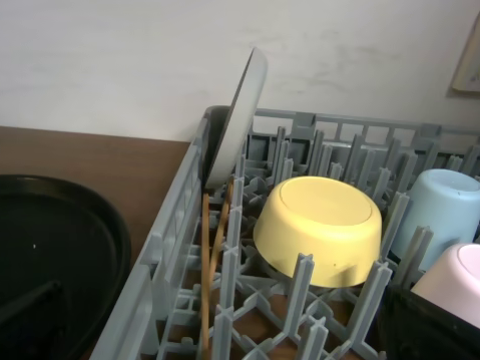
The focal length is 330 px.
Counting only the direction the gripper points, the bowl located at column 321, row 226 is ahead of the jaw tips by 14.8cm.
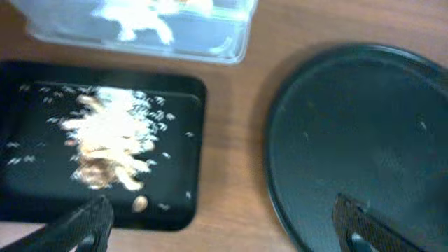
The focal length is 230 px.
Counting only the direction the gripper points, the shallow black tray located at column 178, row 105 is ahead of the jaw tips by 23.6cm.
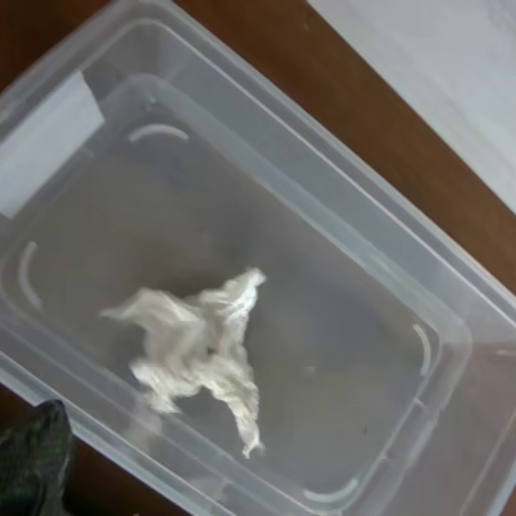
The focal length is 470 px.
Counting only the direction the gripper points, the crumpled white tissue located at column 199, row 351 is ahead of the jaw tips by 16.9cm.
